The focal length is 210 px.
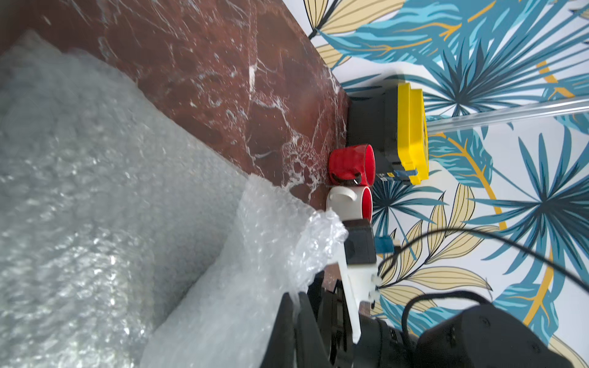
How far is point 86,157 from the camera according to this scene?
0.485 ft

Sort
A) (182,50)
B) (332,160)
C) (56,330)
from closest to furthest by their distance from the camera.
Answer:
(56,330)
(182,50)
(332,160)

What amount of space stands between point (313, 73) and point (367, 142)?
21.2 centimetres

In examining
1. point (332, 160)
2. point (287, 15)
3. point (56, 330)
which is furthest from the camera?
point (332, 160)

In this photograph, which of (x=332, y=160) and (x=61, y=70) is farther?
(x=332, y=160)

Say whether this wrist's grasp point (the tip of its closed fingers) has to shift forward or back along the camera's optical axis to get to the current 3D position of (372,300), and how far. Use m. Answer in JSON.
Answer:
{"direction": "forward", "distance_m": 0.091}

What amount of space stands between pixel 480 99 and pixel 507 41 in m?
0.221

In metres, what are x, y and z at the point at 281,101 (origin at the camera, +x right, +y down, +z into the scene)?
(-0.019, -0.126, 0.339)

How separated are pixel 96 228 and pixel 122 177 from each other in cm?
3.9

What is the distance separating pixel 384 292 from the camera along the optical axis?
766mm

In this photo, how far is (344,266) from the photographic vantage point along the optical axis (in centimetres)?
17.0

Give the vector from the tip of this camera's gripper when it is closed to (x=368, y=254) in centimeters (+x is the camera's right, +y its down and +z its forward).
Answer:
(6.2, 0.4, 7.4)

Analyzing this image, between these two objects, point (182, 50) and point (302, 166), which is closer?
point (182, 50)

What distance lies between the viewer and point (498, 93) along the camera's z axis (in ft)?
1.891

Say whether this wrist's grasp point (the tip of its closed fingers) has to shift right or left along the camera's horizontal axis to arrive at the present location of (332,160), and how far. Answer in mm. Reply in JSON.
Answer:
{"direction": "right", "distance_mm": 89}

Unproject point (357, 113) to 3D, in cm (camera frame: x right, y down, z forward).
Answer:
(17.6, -17.9, 56.7)

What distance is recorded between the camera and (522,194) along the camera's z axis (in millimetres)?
599

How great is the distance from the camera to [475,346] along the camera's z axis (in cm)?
12.7

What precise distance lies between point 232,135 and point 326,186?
0.267 meters

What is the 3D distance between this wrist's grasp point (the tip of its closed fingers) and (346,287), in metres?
0.092

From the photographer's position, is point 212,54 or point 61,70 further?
point 212,54

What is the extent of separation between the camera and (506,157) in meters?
0.632

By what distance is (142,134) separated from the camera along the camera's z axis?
0.582 feet

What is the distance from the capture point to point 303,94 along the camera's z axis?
1.296 feet

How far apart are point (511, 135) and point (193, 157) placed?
2.920 ft

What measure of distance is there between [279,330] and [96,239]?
160 millimetres

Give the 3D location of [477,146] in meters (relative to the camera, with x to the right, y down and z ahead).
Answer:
(0.605, -0.113, 0.676)
